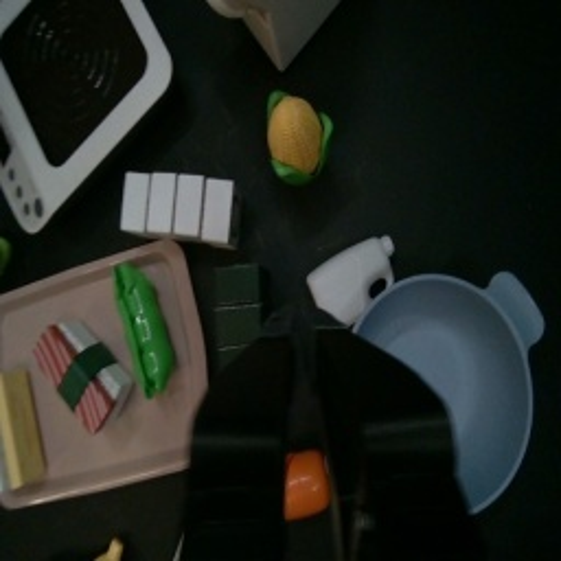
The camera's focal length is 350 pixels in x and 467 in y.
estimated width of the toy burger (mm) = 43
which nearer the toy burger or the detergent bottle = toy burger
